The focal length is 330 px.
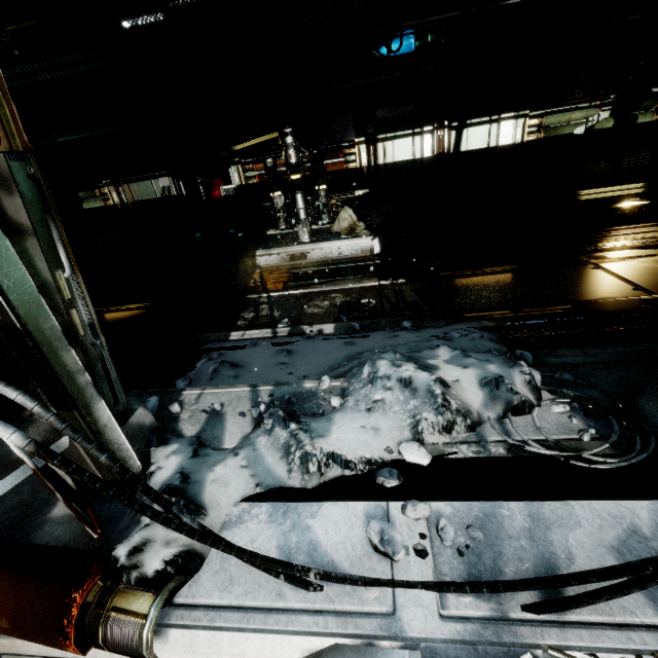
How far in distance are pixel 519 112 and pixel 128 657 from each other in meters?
10.6

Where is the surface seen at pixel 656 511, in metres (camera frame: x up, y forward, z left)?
(-0.92, 1.65, -1.65)

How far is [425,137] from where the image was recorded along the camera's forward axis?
8.16 meters

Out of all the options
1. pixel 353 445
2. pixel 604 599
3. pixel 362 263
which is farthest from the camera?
pixel 362 263

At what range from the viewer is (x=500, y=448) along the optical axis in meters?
2.11

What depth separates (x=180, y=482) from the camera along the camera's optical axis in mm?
2041

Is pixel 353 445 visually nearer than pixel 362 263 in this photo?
Yes

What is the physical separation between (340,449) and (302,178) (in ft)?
22.7

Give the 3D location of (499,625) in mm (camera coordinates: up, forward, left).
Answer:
(-1226, 1359, -703)

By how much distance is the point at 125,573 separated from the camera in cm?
155

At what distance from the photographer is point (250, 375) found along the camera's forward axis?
3.90 m

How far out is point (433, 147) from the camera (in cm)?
821

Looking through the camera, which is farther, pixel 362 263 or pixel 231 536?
pixel 362 263

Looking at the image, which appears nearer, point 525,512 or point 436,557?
point 436,557

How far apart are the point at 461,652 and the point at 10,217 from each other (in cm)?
281

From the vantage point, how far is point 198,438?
2.57m

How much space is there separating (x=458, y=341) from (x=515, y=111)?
23.8 ft

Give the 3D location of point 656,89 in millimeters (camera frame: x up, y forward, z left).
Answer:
(5304, 7301, -7267)

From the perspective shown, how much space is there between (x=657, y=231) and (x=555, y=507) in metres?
7.66

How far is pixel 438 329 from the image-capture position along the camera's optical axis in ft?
14.2

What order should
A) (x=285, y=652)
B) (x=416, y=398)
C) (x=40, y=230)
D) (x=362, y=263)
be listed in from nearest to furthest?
(x=285, y=652) < (x=40, y=230) < (x=416, y=398) < (x=362, y=263)

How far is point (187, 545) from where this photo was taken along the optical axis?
1747 mm

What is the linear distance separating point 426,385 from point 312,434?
34.8 inches
